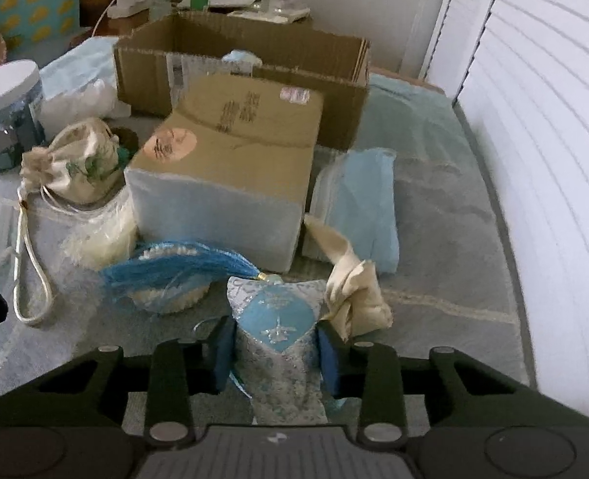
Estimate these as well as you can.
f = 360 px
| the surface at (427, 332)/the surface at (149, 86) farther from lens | The surface at (149, 86). |
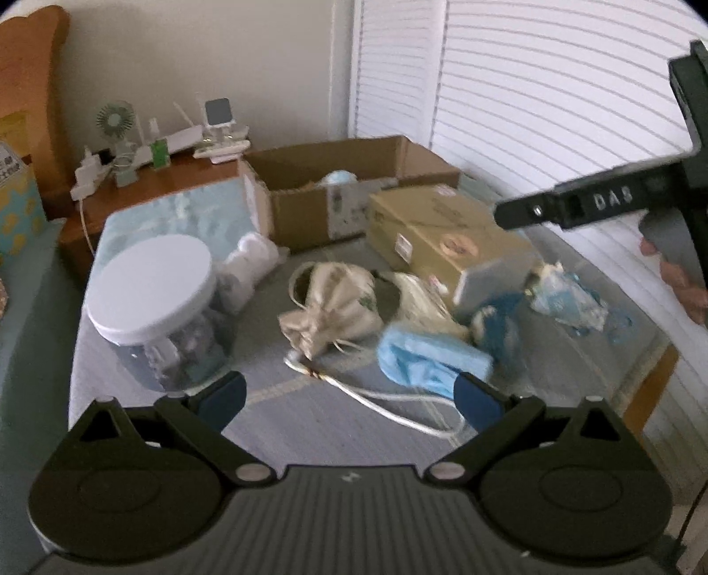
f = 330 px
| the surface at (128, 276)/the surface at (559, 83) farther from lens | The surface at (559, 83). |
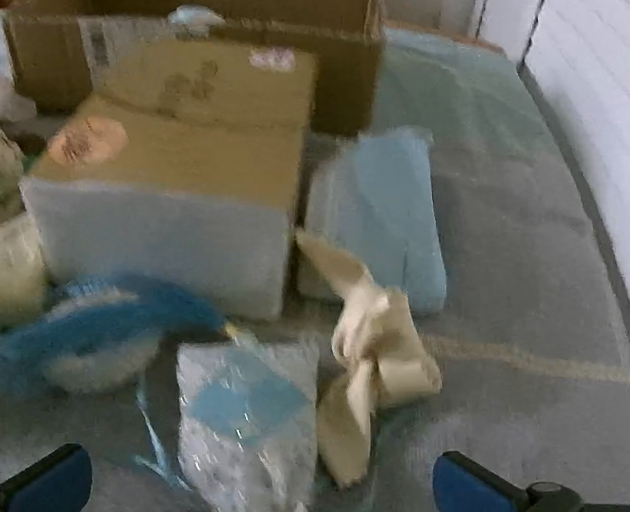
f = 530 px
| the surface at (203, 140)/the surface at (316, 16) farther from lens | The surface at (316, 16). |
